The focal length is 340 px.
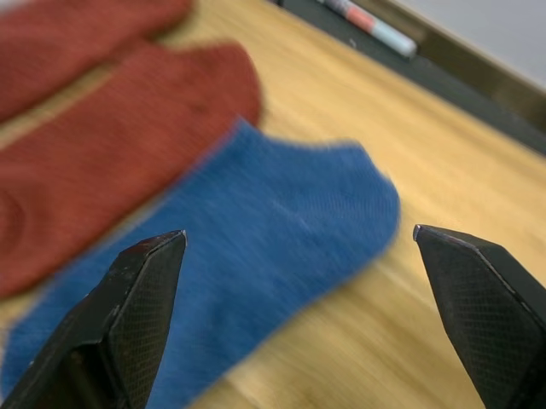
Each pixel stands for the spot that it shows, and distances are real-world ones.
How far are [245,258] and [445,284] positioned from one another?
9.6cm

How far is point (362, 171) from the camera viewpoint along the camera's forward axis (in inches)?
7.31

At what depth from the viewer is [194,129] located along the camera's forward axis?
0.689ft

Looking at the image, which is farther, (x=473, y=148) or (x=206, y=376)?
(x=473, y=148)

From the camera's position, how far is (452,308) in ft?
0.279

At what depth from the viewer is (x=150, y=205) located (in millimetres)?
192

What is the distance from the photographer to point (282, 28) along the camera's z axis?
26.3 cm

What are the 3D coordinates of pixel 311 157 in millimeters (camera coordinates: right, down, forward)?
(22, -26, 194)

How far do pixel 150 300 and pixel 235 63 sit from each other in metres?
0.201

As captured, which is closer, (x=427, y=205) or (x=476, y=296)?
(x=476, y=296)

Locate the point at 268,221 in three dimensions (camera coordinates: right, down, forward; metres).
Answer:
(-0.003, 0.010, 0.172)

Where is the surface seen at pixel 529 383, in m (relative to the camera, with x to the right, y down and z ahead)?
(0.047, 0.033, 0.060)

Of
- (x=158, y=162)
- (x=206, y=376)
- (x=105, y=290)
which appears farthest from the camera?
(x=158, y=162)

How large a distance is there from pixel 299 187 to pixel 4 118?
0.210 meters

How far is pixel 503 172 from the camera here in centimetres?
20.3

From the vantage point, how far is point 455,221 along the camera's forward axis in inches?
7.35

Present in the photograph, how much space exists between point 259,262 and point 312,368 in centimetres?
5.5

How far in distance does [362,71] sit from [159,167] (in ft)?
0.526

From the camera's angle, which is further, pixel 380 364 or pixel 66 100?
pixel 66 100

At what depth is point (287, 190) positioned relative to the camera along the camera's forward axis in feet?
0.600

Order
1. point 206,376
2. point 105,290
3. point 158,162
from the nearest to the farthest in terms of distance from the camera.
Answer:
point 105,290 < point 206,376 < point 158,162

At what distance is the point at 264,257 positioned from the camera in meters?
0.164

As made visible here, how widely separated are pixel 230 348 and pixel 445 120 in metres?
0.194
